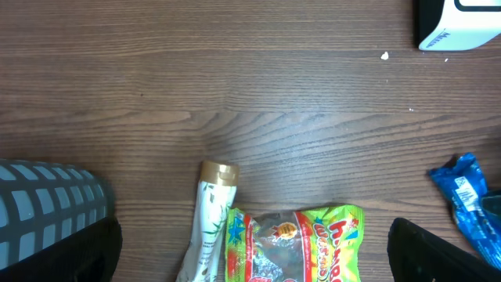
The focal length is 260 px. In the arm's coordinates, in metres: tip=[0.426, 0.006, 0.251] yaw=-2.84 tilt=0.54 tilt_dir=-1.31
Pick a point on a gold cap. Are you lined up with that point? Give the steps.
Gold cap: at (220, 172)
Going straight down, the gripper lands at: (246, 181)
Error right in the picture ~ -0.031 m
Error up in the picture ~ 0.014 m
Picture right, in the arm's axes = (cos(yaw), sin(yaw)) = (cos(-2.84), sin(-2.84)) = (-0.955, -0.297)
Picture up, in the arm's axes = (-sin(yaw), cos(yaw)) = (0.297, -0.955)
Move = error right * picture right + error up * picture up = -0.031 * (-0.955, -0.297) + 0.014 * (0.297, -0.955) = (0.034, -0.004) m
Goal = tip + move = (0.426, 0.006) + (0.034, -0.004) = (0.460, 0.002) m
Distance to move = sqrt(0.034**2 + (-0.004)**2) = 0.034 m
Lined up (within 0.02 m)? 0.034 >= 0.02, so no
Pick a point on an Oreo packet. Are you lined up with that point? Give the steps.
Oreo packet: at (459, 179)
Going straight down, the gripper lands at: (246, 181)
Error right in the picture ~ 0.279 m
Error up in the picture ~ 0.007 m
Picture right, in the arm's axes = (cos(yaw), sin(yaw)) = (cos(-2.84), sin(-2.84)) = (-0.955, -0.297)
Picture up, in the arm's axes = (-sin(yaw), cos(yaw)) = (0.297, -0.955)
Move = error right * picture right + error up * picture up = 0.279 * (-0.955, -0.297) + 0.007 * (0.297, -0.955) = (-0.264, -0.090) m
Goal = tip + move = (0.426, 0.006) + (-0.264, -0.090) = (0.162, -0.084) m
Distance to move = sqrt((-0.264)**2 + (-0.090)**2) = 0.279 m
Lined up (within 0.02 m)? 0.279 >= 0.02, so no
